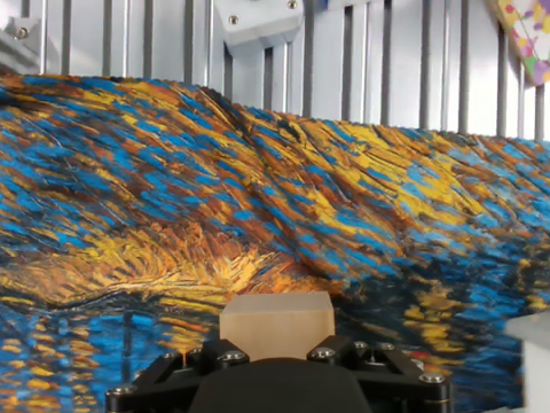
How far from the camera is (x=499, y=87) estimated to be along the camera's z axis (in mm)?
534

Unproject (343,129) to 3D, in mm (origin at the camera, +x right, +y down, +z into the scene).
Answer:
(69, -79, 527)

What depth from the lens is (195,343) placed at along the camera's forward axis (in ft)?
1.69

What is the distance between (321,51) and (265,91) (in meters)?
0.07

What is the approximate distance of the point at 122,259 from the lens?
51.7 centimetres

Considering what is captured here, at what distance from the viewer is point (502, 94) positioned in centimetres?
53.4

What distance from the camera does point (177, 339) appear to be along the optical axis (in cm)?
51.6

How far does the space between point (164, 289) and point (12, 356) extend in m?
0.16

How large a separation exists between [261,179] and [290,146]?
4.8 cm

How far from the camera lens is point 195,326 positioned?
20.34 inches

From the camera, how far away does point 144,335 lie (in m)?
0.52

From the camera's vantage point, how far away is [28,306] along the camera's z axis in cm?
51.5

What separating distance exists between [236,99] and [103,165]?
148 mm

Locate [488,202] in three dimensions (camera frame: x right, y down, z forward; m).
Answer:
(0.219, -0.004, 0.530)

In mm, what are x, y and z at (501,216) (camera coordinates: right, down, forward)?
(232, 10, 530)

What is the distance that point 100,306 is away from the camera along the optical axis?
515mm

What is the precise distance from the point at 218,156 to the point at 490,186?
280 mm

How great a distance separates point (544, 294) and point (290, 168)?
0.960 ft
